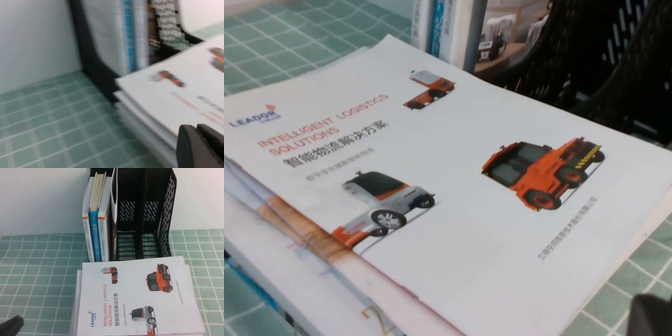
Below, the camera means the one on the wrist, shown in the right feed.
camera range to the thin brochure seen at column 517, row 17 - 52.9 cm.
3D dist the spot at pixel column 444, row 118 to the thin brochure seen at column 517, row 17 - 16.9 cm.
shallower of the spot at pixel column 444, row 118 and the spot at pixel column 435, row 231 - The spot at pixel column 435, row 231.
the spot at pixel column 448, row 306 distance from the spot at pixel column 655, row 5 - 34.5 cm.
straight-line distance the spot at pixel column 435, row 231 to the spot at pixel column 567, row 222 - 8.5 cm.
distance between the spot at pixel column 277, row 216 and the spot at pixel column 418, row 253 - 9.4 cm.
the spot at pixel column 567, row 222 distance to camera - 33.3 cm.
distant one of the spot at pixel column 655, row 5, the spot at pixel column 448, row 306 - The spot at pixel column 655, row 5.
